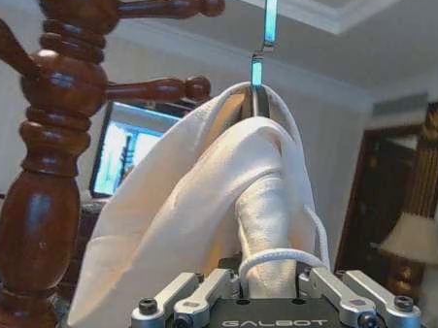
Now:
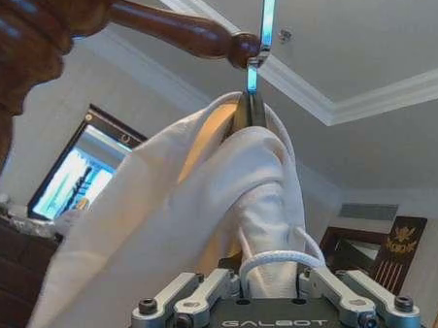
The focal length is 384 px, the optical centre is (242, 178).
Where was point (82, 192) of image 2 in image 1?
[129, 161]
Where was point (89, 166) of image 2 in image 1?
[128, 134]
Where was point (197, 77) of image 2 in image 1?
[198, 23]
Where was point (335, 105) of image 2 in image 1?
[340, 10]
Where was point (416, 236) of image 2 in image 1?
out of view
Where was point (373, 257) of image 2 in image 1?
[414, 147]
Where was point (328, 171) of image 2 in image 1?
[351, 76]
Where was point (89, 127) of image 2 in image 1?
[115, 103]
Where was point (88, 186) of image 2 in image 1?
[133, 154]
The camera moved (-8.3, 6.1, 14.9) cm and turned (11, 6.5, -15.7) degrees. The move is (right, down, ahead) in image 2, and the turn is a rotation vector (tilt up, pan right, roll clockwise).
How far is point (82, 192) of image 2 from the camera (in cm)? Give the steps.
Same point in image 1: (129, 161)
Lens distortion: small
Corrected for the turn = (129, 161) rotated by (-11, -6.5, 15.7) degrees = (79, 197)
Parallax in y = 197 − 192 = 5 px, too small to triangulate
Depth by eye ≈ 299.8 cm
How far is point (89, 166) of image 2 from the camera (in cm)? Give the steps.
Same point in image 1: (128, 134)
Lens distortion: small
Corrected for the turn = (128, 134) rotated by (-11, -6.5, 15.7) degrees = (88, 171)
Parallax in y = 171 − 166 = 5 px, too small to triangulate
Depth by eye ≈ 302.9 cm
